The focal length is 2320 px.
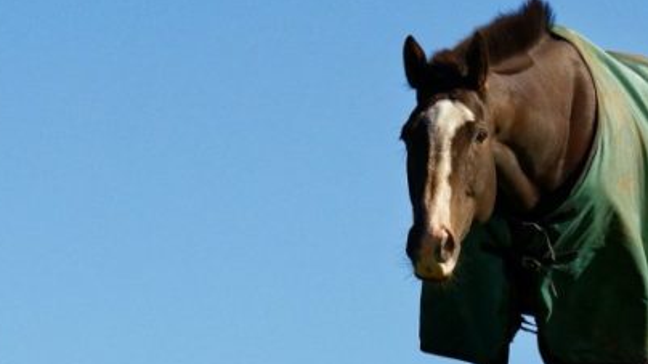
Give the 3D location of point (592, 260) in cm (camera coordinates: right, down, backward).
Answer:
(176, 51, -1517)

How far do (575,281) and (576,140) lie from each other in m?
0.93

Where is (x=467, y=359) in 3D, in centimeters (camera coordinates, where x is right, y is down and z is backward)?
(96, 120, -1557)

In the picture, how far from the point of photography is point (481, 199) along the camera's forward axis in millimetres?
14270

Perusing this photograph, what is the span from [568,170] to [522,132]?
0.56 meters

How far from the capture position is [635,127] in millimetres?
15868

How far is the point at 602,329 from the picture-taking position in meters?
15.3

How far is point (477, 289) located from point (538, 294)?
433 millimetres

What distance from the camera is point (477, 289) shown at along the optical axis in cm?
1540

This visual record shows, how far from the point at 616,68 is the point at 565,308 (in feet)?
6.75

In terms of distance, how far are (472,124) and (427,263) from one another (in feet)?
3.45

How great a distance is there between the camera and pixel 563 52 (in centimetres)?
1541

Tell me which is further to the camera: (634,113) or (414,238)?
(634,113)

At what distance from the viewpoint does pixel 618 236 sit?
15168mm

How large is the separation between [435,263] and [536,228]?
1645mm

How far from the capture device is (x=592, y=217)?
49.4 ft

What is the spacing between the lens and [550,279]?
1518 centimetres

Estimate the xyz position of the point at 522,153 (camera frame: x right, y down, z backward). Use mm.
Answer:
(1253, -182, -14682)

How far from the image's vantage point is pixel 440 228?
13.7 meters
